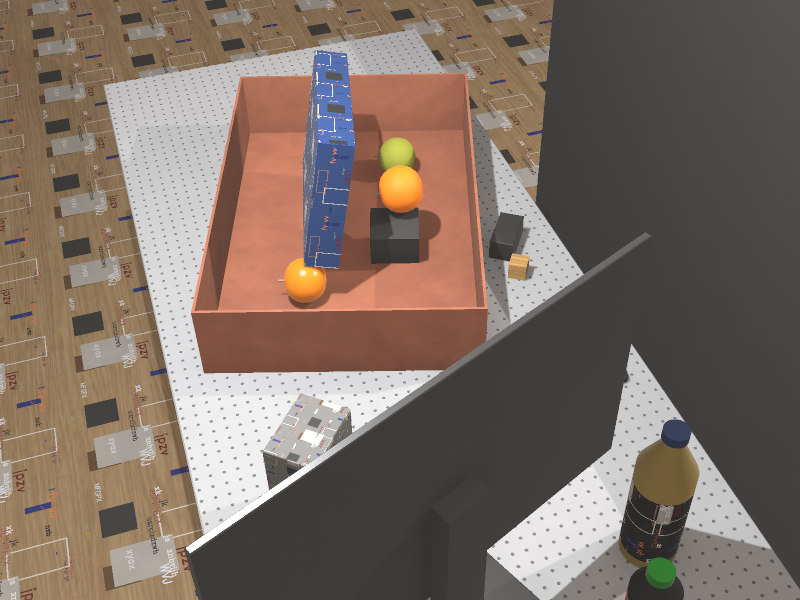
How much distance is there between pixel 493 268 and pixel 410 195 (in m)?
0.178

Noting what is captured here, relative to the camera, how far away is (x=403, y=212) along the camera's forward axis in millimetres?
1618

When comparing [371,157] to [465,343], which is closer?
[465,343]

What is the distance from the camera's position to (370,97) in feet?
6.112

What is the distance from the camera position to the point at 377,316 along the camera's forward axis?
140.7cm

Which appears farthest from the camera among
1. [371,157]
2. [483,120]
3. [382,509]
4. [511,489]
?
[483,120]

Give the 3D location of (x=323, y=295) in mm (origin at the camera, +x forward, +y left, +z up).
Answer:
(1594, 117, 7)

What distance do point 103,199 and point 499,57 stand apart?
1418mm

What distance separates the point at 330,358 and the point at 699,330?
0.842m

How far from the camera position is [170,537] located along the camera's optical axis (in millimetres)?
2174

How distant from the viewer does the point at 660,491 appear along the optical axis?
44.74 inches

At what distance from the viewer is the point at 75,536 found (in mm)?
2180

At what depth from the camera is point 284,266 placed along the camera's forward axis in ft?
5.395

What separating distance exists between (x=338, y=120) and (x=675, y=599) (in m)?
0.783

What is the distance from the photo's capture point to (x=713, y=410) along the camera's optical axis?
199.6 centimetres

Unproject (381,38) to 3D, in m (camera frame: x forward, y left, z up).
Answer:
(2.164, 0.038, 0.544)

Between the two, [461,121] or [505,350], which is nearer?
[505,350]
